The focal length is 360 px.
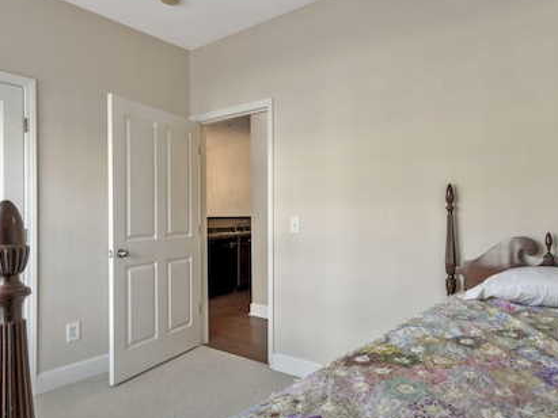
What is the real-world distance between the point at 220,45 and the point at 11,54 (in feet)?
4.68

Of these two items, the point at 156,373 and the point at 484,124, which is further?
the point at 156,373

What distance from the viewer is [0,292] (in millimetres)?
701

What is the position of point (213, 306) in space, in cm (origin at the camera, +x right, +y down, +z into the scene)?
(-81, 129, 489)

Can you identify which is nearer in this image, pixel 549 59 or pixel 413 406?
pixel 413 406

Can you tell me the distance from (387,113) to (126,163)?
73.8 inches

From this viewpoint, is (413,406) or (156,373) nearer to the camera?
(413,406)

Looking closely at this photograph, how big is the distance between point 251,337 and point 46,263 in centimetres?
180

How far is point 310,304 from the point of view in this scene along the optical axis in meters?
2.65

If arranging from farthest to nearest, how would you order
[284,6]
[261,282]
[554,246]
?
[261,282] > [284,6] > [554,246]

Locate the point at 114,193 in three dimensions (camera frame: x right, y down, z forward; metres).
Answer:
(-1.09, -0.10, 2.71)

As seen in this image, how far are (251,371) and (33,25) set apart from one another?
2.86 m

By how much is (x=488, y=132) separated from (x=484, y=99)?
18 cm

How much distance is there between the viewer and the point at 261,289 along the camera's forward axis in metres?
4.44

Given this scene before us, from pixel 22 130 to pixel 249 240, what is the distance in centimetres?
352

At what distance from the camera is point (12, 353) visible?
69 cm

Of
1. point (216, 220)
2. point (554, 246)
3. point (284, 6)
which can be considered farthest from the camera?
point (216, 220)

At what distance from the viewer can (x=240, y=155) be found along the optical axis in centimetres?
616

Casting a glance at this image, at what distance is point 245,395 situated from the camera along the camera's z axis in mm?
2404

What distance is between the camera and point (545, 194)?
164cm

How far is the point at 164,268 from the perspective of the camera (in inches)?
122

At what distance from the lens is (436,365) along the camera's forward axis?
0.94 m

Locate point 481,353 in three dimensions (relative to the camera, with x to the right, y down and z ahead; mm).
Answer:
(613, 440, 989)
